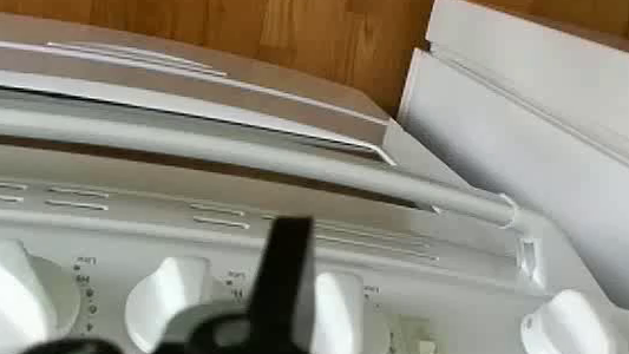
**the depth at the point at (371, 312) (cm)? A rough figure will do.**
41 cm

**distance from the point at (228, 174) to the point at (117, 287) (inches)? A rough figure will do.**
10 in

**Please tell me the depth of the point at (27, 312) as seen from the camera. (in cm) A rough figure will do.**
36 cm

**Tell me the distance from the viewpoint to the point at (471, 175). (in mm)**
1005 mm

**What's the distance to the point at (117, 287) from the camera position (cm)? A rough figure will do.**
41 cm

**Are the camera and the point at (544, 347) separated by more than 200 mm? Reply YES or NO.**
YES

